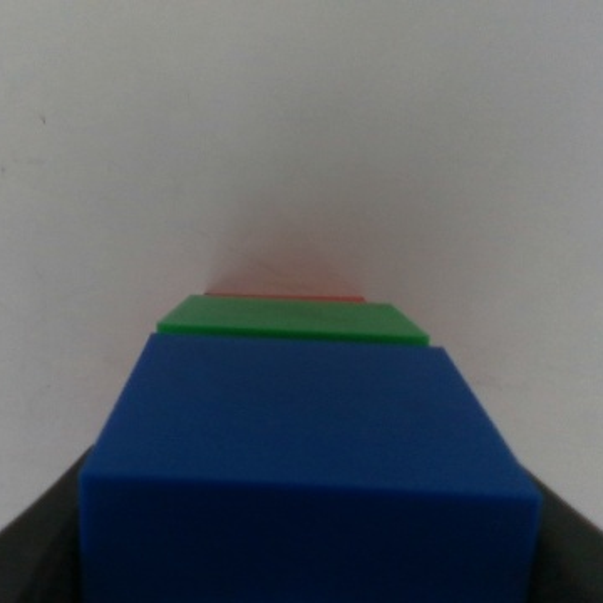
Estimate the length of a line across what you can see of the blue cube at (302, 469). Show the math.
Actual size: about 5.8 cm
Opposite edges: (82, 469), (521, 469)
Size in the image = 521 - 82 = 439 px
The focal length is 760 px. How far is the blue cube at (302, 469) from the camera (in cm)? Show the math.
Distance = focal length * actual size / size in the image = 760 * 5.8 / 439 = 10.0 cm
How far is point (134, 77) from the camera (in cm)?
23.2
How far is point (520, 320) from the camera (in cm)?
23.2
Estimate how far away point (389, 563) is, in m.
0.10
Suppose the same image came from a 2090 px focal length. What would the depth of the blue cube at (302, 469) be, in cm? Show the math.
Distance = focal length * actual size / size in the image = 2090 * 5.8 / 439 = 27.6 cm
